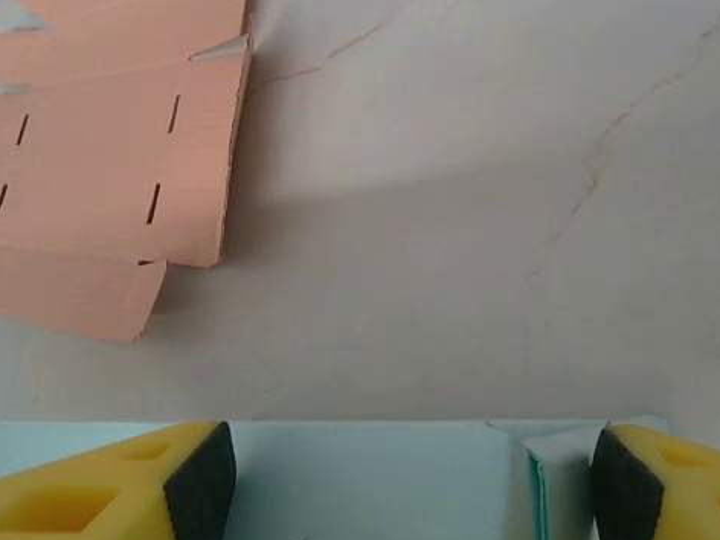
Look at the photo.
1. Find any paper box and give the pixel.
<382, 517>
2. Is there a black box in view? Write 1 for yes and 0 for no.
0
